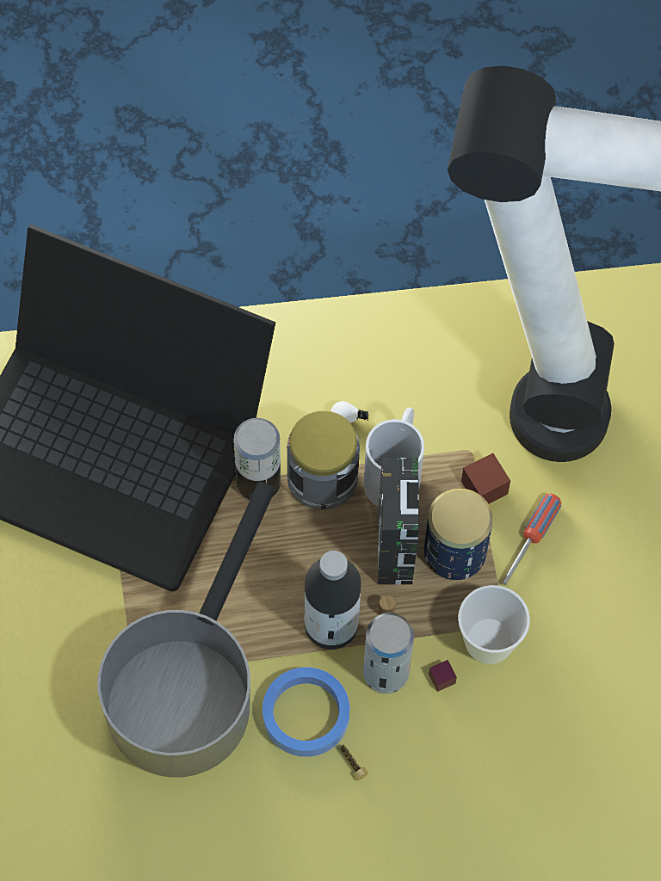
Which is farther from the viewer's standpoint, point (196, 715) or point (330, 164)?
point (330, 164)

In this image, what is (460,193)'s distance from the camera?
3812 mm

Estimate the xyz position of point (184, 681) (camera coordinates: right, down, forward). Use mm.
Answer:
(-168, 278, 2787)

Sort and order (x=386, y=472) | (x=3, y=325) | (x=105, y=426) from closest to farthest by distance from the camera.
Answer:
(x=386, y=472)
(x=105, y=426)
(x=3, y=325)

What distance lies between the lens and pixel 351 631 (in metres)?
2.782

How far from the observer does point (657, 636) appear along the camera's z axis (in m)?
2.822

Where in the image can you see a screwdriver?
[536, 527]

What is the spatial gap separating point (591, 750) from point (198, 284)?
124.9 cm

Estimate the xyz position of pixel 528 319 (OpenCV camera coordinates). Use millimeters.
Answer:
(217, -132, 2652)

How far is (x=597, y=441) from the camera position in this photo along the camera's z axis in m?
2.895

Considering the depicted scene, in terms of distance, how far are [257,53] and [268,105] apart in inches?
3.89

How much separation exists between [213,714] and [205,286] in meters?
1.115

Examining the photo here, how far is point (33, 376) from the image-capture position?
9.626ft

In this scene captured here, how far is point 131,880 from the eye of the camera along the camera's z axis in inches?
106.17

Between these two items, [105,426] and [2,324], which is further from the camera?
[2,324]

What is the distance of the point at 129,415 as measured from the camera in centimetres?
291.4

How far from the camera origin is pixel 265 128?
3856mm

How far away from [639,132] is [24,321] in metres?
0.862
